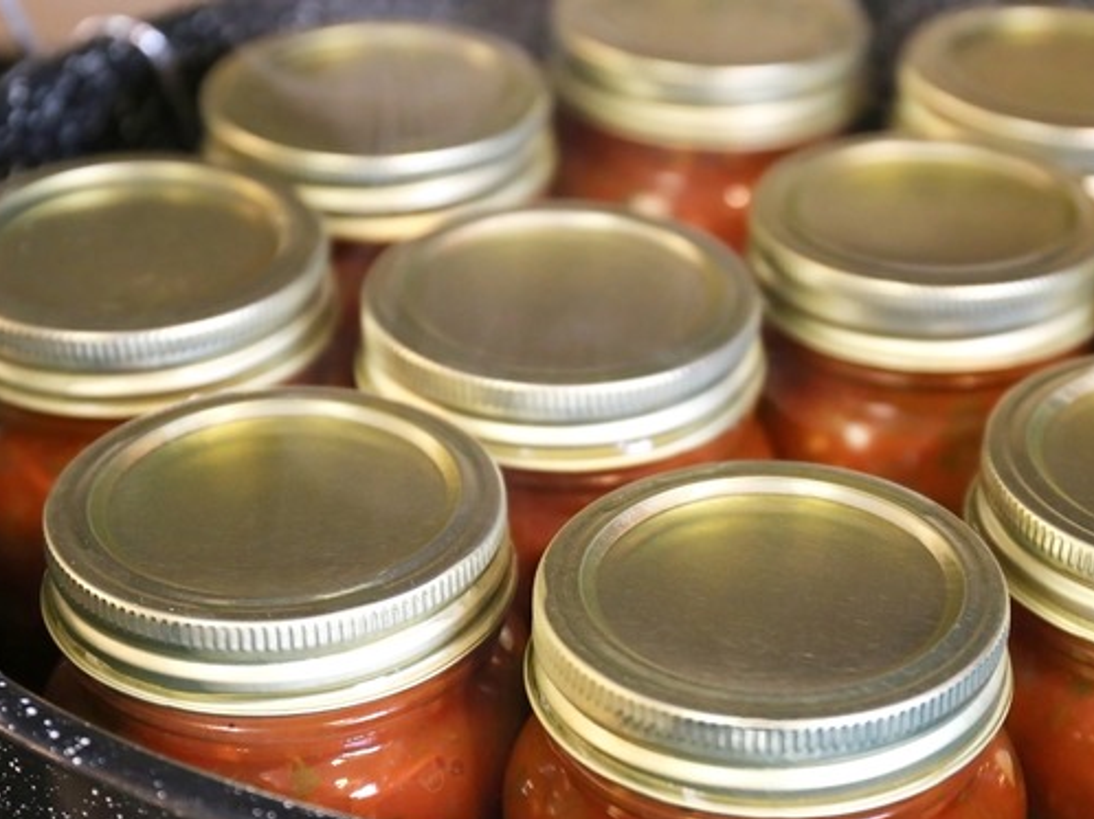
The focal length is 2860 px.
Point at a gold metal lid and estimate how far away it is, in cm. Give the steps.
Pixel: (769, 642)
Opposite edges: (537, 629), (1002, 651)
Apparent span = √((1002 - 537)² + (651 - 629)²) = 466 px
Actual span ≈ 7.2 cm
Distance = focal length · actual span / apparent span = 2860 · 7.2 / 466 = 44.2 cm
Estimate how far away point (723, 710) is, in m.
0.421
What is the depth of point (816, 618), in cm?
44.5
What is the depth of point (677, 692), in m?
0.425
